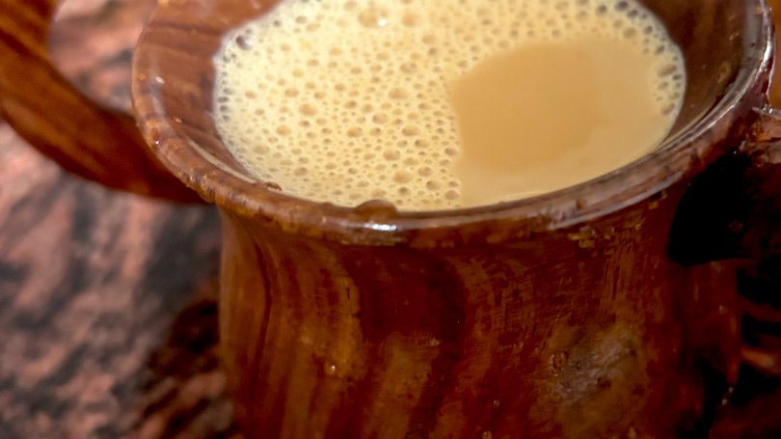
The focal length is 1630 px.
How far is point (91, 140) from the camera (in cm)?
28.4
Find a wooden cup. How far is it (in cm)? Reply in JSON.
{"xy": [556, 283], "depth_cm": 20.5}
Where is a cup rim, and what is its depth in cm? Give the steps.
Position in the image: (470, 217)
Edges: (146, 138), (767, 92)
Size in pixels = √((767 − 146)² + (138 − 92)²) = 623 px
True size ≈ 7.5 cm
Depth = focal length × true size / size in pixels = 1630 × 7.5 / 623 = 19.6 cm
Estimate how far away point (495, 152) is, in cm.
23.6
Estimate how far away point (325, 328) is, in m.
0.216
